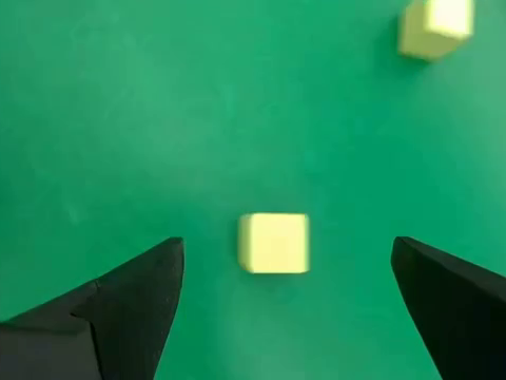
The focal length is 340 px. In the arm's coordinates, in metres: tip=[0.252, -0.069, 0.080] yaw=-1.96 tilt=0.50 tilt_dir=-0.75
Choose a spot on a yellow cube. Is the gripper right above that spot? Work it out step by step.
Yellow cube: pixel (274, 242)
Spot straight below the gripper: (255, 241)
Gap right in the picture ≈ 0.010 m
Gap up in the picture ≈ 0.000 m
Picture right, in the arm's axes = (cos(yaw), sin(yaw)) = (cos(-1.96), sin(-1.96)) = (-0.379, -0.925)
Picture up, in the arm's axes = (-sin(yaw), cos(yaw)) = (0.925, -0.379)
Move = gap right · picture right + gap up · picture up = 0.010 · (-0.379, -0.925) + 0.000 · (0.925, -0.379) = (-0.004, -0.009) m
Goal = tip + move = (0.252, -0.069) + (-0.004, -0.009) = (0.248, -0.078) m
Length of the move = √((-0.004)² + (-0.009)²) = 0.010 m
Lined up (within 0.02 m)? 0.010 < 0.02, so yes
